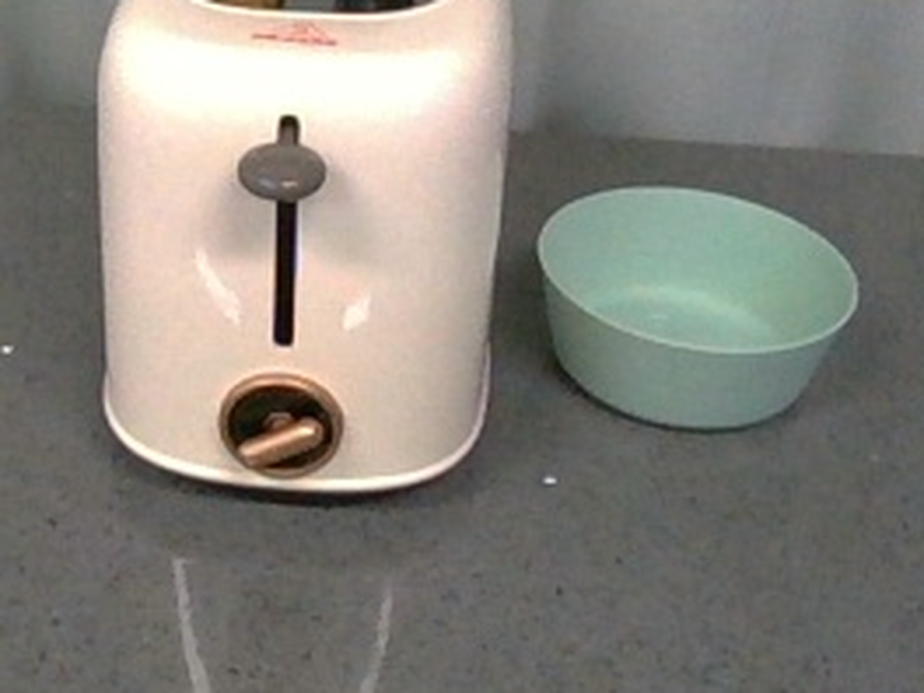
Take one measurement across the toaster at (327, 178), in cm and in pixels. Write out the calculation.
Actual size ≈ 12.2 cm
Edges: (99, 178), (502, 178)
Size in the image = 502 - 99 = 403 px
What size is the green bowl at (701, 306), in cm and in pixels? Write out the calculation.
Actual size ≈ 11.3 cm
Edges: (547, 309), (852, 309)
Size in the image = 852 - 547 = 305 px
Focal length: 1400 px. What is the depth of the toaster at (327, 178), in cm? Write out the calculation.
Distance from the camera = focal length × actual size / size in the image = 1400 × 12.2 / 403 = 42.4 cm
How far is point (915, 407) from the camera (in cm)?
53.3
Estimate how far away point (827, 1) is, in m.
0.687
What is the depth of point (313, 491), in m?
0.459
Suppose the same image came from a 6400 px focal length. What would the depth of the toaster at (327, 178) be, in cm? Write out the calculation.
Distance from the camera = focal length × actual size / size in the image = 6400 × 12.2 / 403 = 193.7 cm
